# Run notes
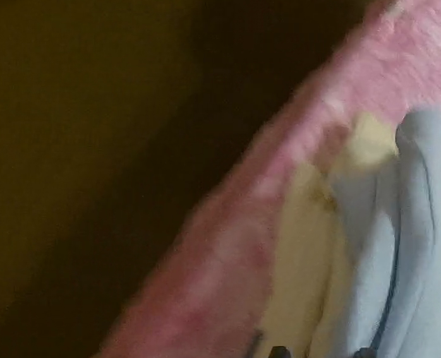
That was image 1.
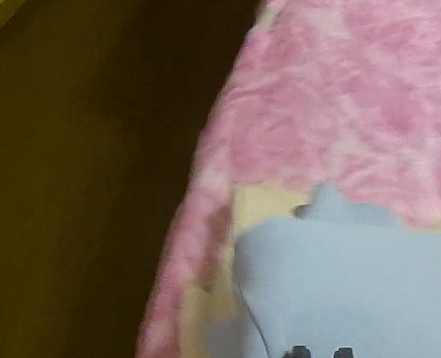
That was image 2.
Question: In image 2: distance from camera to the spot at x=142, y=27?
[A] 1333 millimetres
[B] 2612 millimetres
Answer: A

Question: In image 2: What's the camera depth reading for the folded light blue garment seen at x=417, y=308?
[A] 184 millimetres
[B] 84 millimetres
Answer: A

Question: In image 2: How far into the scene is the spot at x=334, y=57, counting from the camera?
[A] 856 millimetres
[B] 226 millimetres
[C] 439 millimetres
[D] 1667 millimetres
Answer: C

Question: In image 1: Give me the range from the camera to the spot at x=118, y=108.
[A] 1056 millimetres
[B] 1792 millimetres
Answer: A

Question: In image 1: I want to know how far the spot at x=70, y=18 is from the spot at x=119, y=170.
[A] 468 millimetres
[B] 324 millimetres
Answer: A

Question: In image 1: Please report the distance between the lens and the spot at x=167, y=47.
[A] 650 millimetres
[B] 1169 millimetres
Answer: B

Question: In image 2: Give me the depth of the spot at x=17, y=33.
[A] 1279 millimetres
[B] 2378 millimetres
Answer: A

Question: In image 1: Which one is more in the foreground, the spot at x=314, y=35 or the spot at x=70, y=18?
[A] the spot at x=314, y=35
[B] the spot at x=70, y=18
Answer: B

